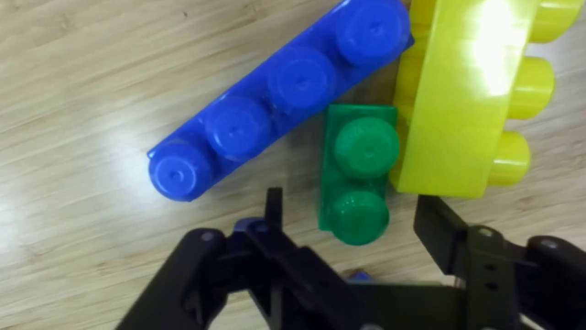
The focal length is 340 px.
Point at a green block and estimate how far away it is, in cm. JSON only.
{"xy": [360, 141], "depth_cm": 13.4}
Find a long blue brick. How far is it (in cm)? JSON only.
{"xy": [359, 37], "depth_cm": 11.9}
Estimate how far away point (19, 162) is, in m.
0.18
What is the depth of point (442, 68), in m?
0.13
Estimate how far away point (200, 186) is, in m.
0.14
